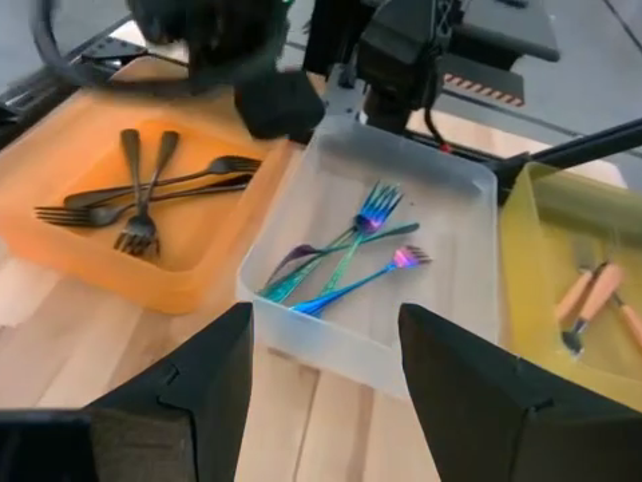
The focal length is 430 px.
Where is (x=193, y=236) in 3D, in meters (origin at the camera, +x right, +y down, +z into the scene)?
(-0.117, -0.004, 0.389)

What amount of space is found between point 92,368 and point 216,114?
31.1 centimetres

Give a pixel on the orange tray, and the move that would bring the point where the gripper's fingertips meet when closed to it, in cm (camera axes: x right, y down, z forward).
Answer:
[32,201], offset (-24.9, -5.4, 24.2)

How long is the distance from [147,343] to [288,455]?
129 mm

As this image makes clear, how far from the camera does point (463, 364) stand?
7.7cm

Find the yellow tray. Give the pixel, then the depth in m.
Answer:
(553, 216), 0.516 m

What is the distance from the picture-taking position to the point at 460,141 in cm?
60.7

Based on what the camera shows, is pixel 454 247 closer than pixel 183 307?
No

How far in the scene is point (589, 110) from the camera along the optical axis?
2.826 m

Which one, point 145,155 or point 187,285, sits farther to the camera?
point 145,155

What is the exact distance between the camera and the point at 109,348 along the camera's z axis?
30.3 centimetres

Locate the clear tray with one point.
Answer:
(452, 181)

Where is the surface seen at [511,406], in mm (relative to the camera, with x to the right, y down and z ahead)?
(27, 24, 64)

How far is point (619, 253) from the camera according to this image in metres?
0.514

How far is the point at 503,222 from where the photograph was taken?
0.488 meters

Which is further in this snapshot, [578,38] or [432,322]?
[578,38]

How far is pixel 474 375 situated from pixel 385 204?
39.2cm

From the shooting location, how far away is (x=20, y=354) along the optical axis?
28.5 centimetres

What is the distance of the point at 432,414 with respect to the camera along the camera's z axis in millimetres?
89

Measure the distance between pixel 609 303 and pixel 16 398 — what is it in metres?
0.523
